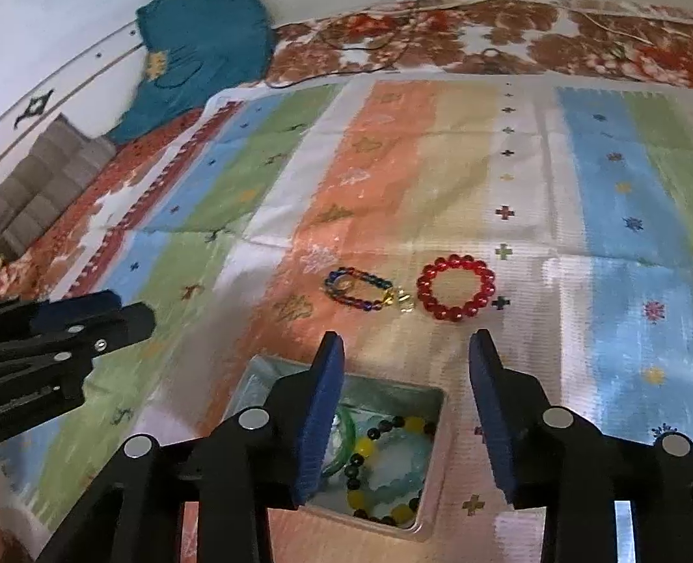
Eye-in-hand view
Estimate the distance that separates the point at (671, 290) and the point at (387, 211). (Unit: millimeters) Straight line: 313 mm.
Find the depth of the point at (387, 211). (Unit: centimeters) The point at (387, 211) sits about 44.5 cm away.
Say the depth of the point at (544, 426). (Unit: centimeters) Roughly 7.4 cm from the viewpoint.
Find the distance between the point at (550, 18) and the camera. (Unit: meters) It's roughly 0.643 m from the lens.
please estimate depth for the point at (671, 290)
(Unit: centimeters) The point at (671, 290) sits about 27.6 cm away.
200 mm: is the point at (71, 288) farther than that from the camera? yes
